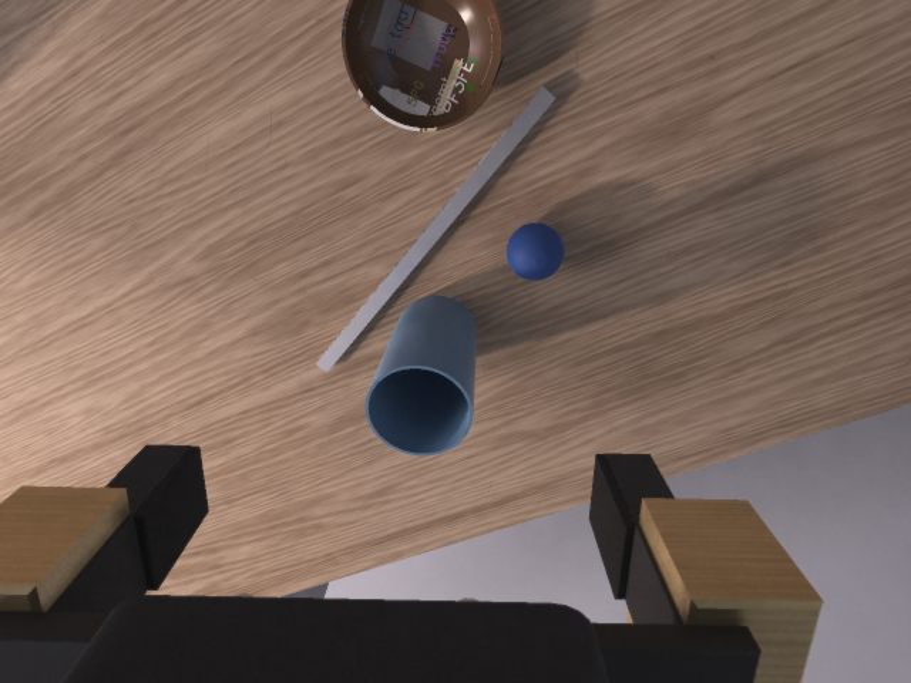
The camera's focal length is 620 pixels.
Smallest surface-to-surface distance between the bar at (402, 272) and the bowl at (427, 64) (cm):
3
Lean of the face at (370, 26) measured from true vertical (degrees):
51
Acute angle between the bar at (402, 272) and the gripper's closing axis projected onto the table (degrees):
52
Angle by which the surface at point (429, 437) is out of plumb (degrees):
1
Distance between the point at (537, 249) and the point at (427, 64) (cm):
14
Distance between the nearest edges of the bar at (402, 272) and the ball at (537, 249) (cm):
4
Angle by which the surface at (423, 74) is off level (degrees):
0
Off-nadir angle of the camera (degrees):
28
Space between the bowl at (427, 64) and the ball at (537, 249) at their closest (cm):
8
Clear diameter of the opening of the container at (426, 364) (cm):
6
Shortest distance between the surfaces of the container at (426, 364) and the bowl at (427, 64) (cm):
12
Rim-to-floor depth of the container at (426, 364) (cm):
11
